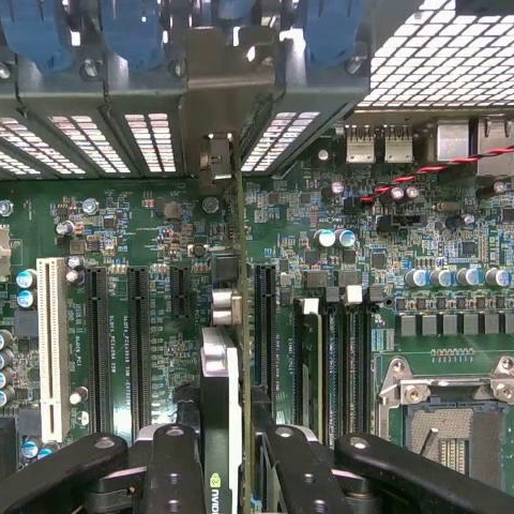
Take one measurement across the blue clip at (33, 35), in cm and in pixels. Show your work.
Actual size ≈ 1.3 cm
Edges: (5, 38), (69, 32)
Size in pixels = √((69 − 5)² + (38 − 32)²) = 64 px
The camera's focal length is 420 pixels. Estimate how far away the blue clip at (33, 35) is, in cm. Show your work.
Depth = focal length × actual size ÷ size in pixels = 420 × 1.3 ÷ 64 = 8.5 cm
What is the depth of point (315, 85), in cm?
9.9
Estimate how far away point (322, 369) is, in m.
0.201
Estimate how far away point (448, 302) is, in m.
0.210
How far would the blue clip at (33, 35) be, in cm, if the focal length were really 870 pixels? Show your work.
Depth = focal length × actual size ÷ size in pixels = 870 × 1.3 ÷ 64 = 17.7 cm
